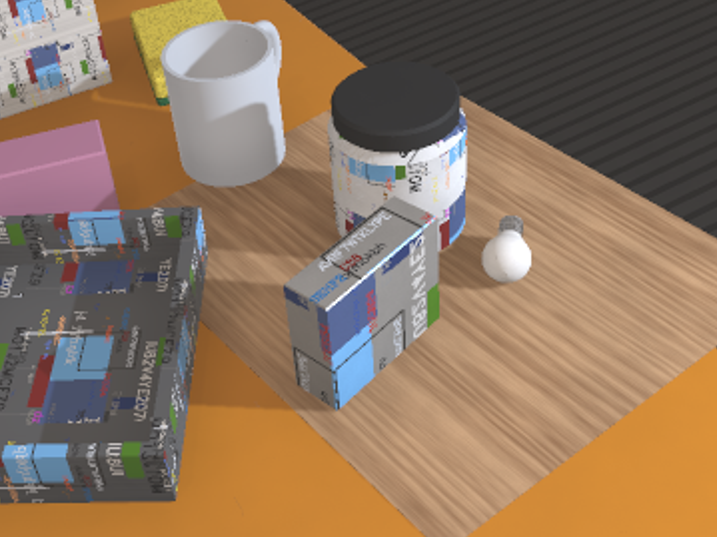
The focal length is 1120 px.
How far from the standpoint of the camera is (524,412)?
588 millimetres

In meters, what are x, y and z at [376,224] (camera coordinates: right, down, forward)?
(0.009, -0.023, 0.584)

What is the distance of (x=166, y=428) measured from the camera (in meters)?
0.542

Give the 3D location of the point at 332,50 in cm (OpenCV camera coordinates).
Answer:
(-1.9, -16.4, 84.7)

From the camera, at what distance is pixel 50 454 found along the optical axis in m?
0.533

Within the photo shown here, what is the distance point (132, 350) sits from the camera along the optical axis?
2.057 ft

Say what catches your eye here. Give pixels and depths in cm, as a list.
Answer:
- bulb [508, 252]: 63.8 cm
- mug [230, 108]: 69.3 cm
- tray [44, 364]: 62.2 cm
- jar [398, 144]: 61.2 cm

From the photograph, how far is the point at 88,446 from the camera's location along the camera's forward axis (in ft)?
1.759

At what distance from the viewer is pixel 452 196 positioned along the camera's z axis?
0.651 metres

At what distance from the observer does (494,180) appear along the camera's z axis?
0.723 metres

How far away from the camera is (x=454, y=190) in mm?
650

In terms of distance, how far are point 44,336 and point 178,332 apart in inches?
3.94

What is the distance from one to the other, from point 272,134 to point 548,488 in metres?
0.295
